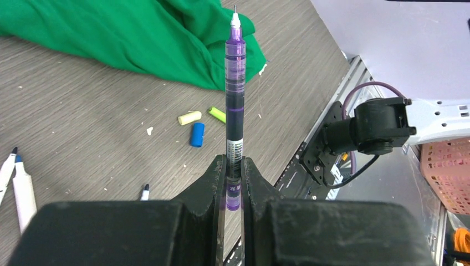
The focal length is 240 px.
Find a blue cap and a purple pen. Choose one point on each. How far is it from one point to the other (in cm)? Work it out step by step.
Blue cap: at (198, 127), depth ~ 32.2 cm
Purple pen: at (235, 44), depth ~ 10.5 cm
Difference in the image plane ~ 5.8 cm
Depth difference = 32.2 - 10.5 = 21.7 cm
Straight-line distance = sqrt(difference in the image plane**2 + depth difference**2) = sqrt(5.8**2 + 21.7**2) = 22.5 cm
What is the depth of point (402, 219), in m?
0.033
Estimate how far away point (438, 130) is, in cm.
33.9
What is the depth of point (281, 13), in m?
0.499
